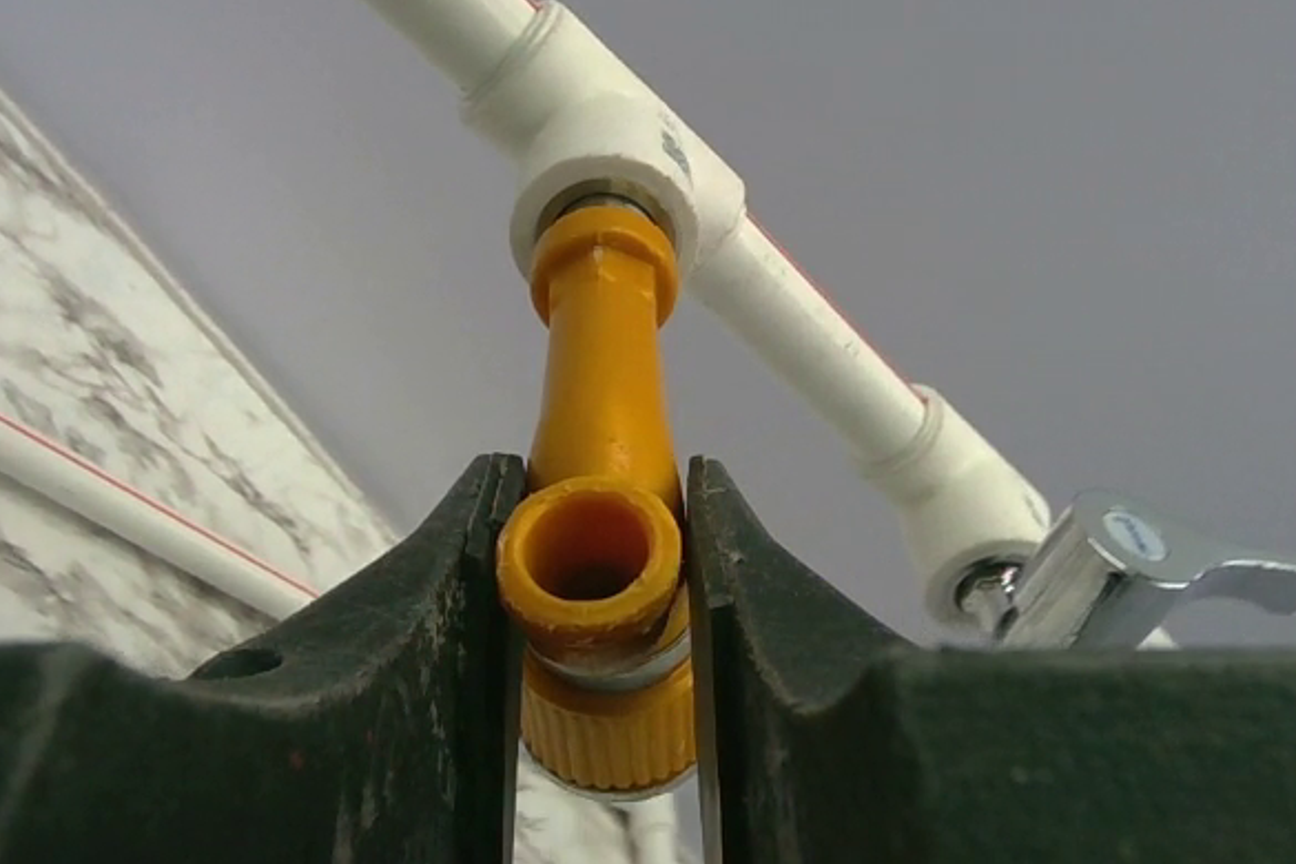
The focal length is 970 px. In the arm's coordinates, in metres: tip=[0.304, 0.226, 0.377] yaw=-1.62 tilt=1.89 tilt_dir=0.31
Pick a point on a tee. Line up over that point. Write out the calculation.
Tee: at (619, 173)
Where the gripper would land: (609, 477)
Offset right in the picture ≈ -0.025 m
Offset up in the picture ≈ 0.048 m
Picture right, in the arm's axes = (cos(yaw), sin(yaw)) = (cos(-1.62), sin(-1.62)) = (-0.049, -0.999)
Picture up, in the arm's axes = (-sin(yaw), cos(yaw)) = (0.999, -0.049)
Move = offset right × picture right + offset up × picture up = -0.025 × (-0.049, -0.999) + 0.048 × (0.999, -0.049) = (0.049, 0.023) m
Target = tip + move = (0.304, 0.226) + (0.049, 0.023) = (0.353, 0.249) m
Length of the move = √(0.049² + 0.023²) = 0.054 m
Lined up to begin with (within 0.02 m)? 0.054 ≥ 0.02, so no
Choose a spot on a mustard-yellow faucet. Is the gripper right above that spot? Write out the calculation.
Mustard-yellow faucet: at (601, 351)
Where the gripper would land: (609, 477)
Offset right in the picture ≈ -0.014 m
Offset up in the picture ≈ 0.004 m
Picture right, in the arm's axes = (cos(yaw), sin(yaw)) = (cos(-1.62), sin(-1.62)) = (-0.049, -0.999)
Picture up, in the arm's axes = (-sin(yaw), cos(yaw)) = (0.999, -0.049)
Move = offset right × picture right + offset up × picture up = -0.014 × (-0.049, -0.999) + 0.004 × (0.999, -0.049) = (0.005, 0.014) m
Target = tip + move = (0.304, 0.226) + (0.005, 0.014) = (0.309, 0.240) m
Length of the move = √(0.005² + 0.014²) = 0.015 m
Lined up (within 0.02 m)? 0.015 < 0.02, so yes
